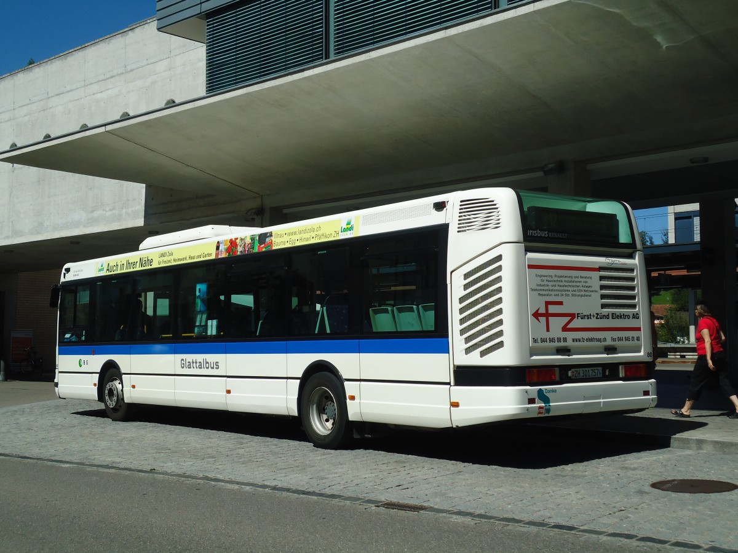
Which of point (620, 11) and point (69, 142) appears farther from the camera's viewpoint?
point (69, 142)

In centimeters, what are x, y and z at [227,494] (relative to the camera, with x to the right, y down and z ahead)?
(-133, 205, 781)

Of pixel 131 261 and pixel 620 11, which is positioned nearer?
pixel 620 11

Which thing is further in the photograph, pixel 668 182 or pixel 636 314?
pixel 668 182

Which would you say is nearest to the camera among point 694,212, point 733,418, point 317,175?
point 733,418

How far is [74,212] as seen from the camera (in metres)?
24.3

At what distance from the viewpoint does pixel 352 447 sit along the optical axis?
35.5 ft

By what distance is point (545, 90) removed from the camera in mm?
12562

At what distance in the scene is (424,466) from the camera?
9.31 metres

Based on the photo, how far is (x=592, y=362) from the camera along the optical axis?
9297mm

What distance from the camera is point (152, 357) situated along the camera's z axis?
14.2 m

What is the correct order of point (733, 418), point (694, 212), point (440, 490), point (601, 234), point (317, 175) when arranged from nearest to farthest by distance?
1. point (440, 490)
2. point (601, 234)
3. point (733, 418)
4. point (317, 175)
5. point (694, 212)

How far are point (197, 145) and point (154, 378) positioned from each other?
208 inches

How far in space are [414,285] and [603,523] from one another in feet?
13.3

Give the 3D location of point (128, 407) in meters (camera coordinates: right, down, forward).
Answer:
(-4.31, 2.36, 14.92)

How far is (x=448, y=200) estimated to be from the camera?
9.46 m

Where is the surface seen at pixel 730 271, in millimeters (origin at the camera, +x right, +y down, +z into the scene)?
(8550, -124, 19672)

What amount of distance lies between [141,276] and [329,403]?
548 cm

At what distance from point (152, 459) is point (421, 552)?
562cm

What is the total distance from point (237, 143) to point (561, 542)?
12469 millimetres

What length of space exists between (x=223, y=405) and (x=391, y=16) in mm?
6948

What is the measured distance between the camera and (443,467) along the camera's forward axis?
920 cm

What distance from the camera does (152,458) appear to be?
34.1 ft
